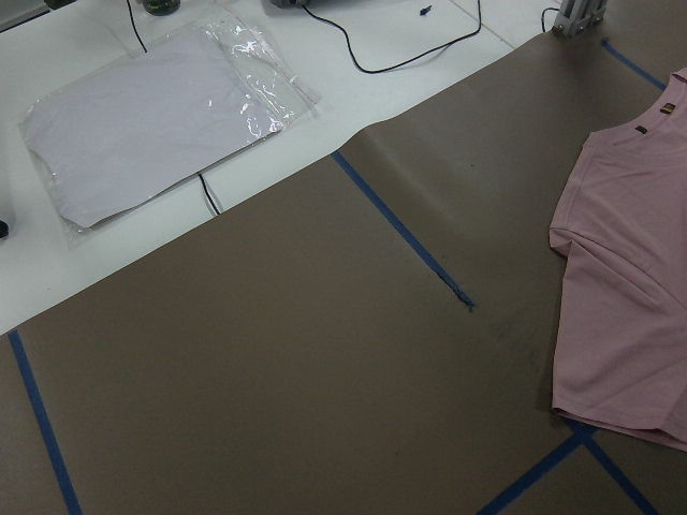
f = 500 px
From where the picture was taken, pixel (183, 387) is about 48.0 cm away.
From where the picture was taken, pixel (172, 326) is about 51.1 cm away.
From where the picture was taken, pixel (557, 297) is about 50.3 cm away.
From where the picture was taken, pixel (393, 177) is about 58.6 cm away.
From where the picture was taken, pixel (480, 84) is about 65.1 cm away.
From where the picture was taken, pixel (204, 489) is about 43.5 cm away.
